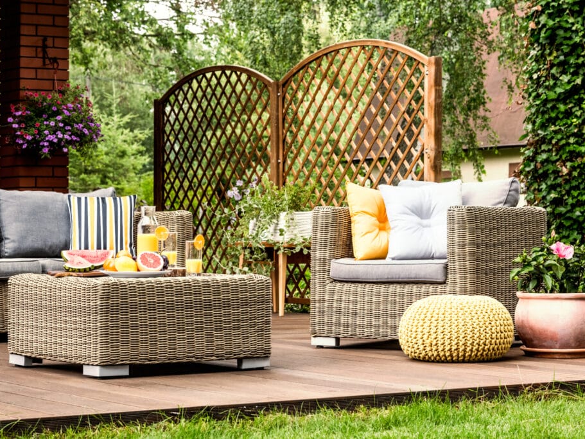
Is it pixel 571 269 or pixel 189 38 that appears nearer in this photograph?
pixel 571 269

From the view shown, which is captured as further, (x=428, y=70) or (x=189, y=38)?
(x=189, y=38)

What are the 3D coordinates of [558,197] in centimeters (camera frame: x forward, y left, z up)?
(939, -154, 13)

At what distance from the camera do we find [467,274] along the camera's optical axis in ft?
21.5

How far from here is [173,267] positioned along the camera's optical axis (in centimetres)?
588

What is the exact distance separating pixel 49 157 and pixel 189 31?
9317mm

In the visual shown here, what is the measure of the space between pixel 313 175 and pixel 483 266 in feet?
30.4

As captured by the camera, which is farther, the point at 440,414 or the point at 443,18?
the point at 443,18

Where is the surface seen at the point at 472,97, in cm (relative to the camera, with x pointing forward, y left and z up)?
(1880, -208, 141)

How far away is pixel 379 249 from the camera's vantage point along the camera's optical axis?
7209 mm

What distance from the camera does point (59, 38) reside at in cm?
1124

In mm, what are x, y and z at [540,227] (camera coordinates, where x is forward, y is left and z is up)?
(7112, -1083, -36)

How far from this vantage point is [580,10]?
918 centimetres

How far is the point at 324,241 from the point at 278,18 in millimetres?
10328

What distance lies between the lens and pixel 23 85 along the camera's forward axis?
11.1m

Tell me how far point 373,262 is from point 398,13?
11644mm

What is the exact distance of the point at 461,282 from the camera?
6.56 m

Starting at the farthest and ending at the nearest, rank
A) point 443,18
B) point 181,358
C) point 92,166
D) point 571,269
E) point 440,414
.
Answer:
1. point 92,166
2. point 443,18
3. point 571,269
4. point 181,358
5. point 440,414

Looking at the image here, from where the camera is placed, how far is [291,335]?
814 centimetres

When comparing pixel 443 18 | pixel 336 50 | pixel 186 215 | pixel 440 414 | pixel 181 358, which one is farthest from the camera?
pixel 443 18

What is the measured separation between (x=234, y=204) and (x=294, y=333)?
4.18m

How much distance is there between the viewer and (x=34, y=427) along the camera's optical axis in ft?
12.1

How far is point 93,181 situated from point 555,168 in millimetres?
22955
